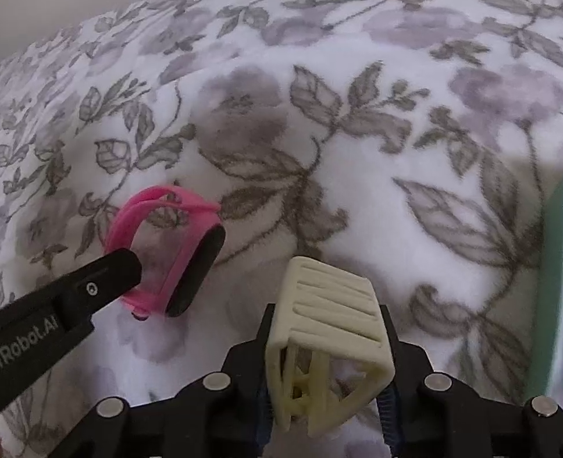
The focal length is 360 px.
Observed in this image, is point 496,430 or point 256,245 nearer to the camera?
point 496,430

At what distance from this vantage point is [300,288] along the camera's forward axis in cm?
10.1

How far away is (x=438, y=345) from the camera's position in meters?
0.12

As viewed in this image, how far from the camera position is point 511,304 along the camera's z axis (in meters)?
0.12

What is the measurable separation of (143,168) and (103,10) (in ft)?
1.21

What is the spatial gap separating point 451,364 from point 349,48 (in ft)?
0.61

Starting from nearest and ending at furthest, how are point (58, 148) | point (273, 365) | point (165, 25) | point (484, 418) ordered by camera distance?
1. point (484, 418)
2. point (273, 365)
3. point (58, 148)
4. point (165, 25)

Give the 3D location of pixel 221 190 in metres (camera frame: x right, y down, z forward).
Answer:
(-0.031, -0.020, 0.183)

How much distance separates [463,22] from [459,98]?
77 millimetres

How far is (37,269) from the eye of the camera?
0.21 meters

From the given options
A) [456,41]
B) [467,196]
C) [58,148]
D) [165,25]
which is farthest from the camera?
[165,25]

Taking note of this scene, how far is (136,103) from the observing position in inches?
9.60

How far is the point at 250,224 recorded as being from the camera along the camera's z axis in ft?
0.56

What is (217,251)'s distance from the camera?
150mm

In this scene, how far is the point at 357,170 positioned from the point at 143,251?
0.387 feet

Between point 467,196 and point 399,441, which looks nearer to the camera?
point 399,441

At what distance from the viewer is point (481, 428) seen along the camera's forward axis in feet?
0.19

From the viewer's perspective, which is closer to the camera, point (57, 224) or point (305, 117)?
point (305, 117)

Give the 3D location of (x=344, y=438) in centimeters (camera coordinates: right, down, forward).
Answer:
(2.2, 8.0, 11.9)

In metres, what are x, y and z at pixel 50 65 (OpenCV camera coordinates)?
(-0.313, -0.209, 0.366)

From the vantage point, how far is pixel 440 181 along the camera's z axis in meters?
0.15

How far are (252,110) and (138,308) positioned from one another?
0.407 ft

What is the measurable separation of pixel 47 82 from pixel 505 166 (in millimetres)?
463
